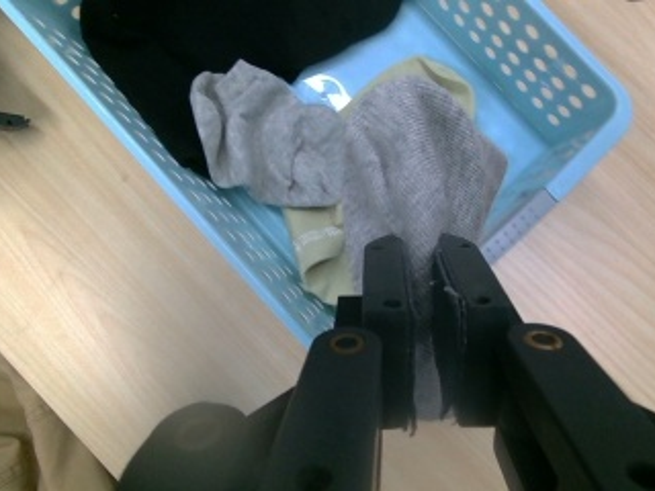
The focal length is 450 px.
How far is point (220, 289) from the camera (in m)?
0.314
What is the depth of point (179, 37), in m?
0.307
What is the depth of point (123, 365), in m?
0.315
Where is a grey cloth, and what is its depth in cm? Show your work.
Location: (271, 138)
Edges: (262, 200), (270, 73)
Size in pixels = √((270 - 262)² + (200 - 73)²) = 127 px
Actual size ≈ 8.2 cm
Distance = focal length · actual size / size in pixels = 450 · 8.2 / 127 = 29.1 cm
